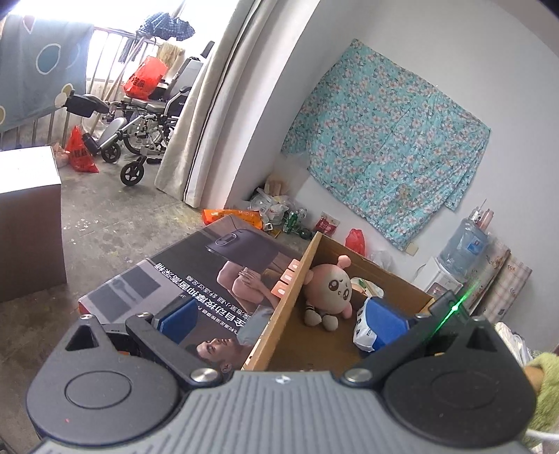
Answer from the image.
(1) Tell me if the surface at column 221, row 39 is nearer to the camera than 49 cm. Format: JSON
Solution: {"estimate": false}
(2) What is the distance between the camera and the surface at column 226, row 202 (cm)? Format: JSON
Solution: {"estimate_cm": 154.8}
(3) Work out whether the surface at column 94, row 300 or the surface at column 100, row 204 is the more distant one. Format: JSON
Solution: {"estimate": "surface at column 100, row 204"}
(4) What's the depth of the surface at column 200, row 81 in this frame (cm)? Format: JSON
Solution: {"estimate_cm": 119.7}
(5) Camera-to-surface at column 235, row 107 range (cm)? Format: JSON
Solution: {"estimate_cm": 130.9}
(6) What depth would a depth sensor at the camera report for the surface at column 152, row 159 (cm)? Format: JSON
Solution: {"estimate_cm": 179.6}
(7) If you measured straight from the surface at column 94, row 300 to the surface at column 152, row 159 with a ruler, what would you get (cm)? Format: JSON
Solution: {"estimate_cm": 178.9}
